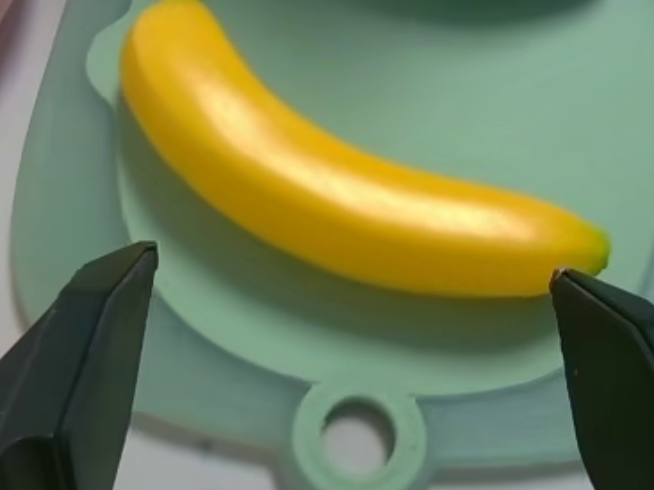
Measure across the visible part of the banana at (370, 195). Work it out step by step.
Real size: about 13.4 cm
Endpoints: (126, 37), (524, 295)
Size in the image = sqrt((524 - 126)^2 + (295 - 37)^2) = 474 px
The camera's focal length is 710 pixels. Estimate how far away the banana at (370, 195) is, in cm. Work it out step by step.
Depth = focal length * real size / size in the image = 710 * 13.4 / 474 = 20.1 cm
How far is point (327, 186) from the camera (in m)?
0.186
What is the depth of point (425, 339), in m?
0.197
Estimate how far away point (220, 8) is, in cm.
24.6
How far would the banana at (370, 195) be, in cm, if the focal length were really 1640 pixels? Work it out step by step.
Depth = focal length * real size / size in the image = 1640 * 13.4 / 474 = 46.4 cm
